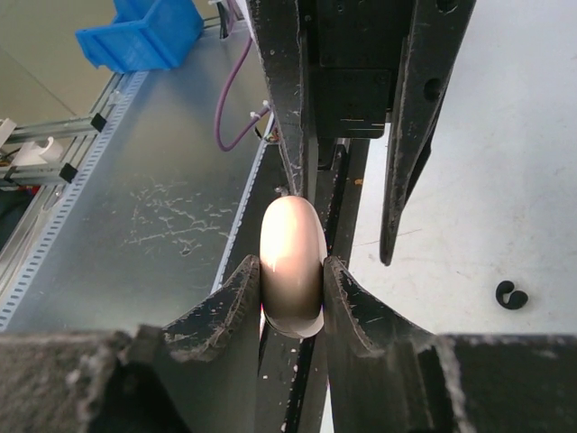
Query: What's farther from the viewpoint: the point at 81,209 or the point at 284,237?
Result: point at 81,209
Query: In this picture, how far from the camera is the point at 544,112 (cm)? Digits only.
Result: 43.4
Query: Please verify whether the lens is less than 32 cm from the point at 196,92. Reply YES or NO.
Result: NO
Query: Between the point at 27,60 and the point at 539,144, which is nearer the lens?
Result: point at 539,144
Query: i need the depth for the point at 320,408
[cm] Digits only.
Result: 36.4
